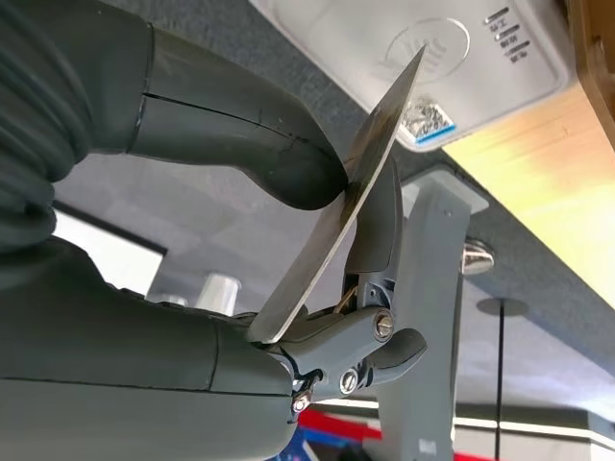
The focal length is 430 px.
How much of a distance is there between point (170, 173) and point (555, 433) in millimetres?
5573

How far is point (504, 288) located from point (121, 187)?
7.181ft

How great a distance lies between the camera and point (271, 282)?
3210 mm

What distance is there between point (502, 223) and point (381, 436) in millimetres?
1044

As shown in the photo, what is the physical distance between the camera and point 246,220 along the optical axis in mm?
2324

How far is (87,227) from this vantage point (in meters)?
2.722

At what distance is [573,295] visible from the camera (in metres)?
2.301

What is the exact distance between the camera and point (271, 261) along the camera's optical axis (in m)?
2.797

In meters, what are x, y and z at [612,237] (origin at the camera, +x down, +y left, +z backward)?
(0.005, -0.227, -0.302)

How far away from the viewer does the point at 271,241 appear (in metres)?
2.516

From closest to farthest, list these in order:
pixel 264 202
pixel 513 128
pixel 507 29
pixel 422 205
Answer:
pixel 507 29 < pixel 513 128 < pixel 422 205 < pixel 264 202

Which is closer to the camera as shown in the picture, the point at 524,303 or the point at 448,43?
the point at 448,43

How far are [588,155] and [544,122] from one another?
0.040 metres

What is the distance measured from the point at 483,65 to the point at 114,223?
288.7 cm

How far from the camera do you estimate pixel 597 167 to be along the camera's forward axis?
9.70 inches

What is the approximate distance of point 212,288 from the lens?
10.693ft

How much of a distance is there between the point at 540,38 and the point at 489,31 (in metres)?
0.019

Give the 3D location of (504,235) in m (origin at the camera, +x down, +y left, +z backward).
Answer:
(0.024, -0.900, -1.894)

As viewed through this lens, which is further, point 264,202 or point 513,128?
point 264,202

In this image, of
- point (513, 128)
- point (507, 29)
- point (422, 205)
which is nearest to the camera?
point (507, 29)

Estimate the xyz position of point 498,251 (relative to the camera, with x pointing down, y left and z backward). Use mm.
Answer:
(101, -930, -2031)

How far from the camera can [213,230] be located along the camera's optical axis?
2545 millimetres

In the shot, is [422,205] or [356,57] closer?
[356,57]
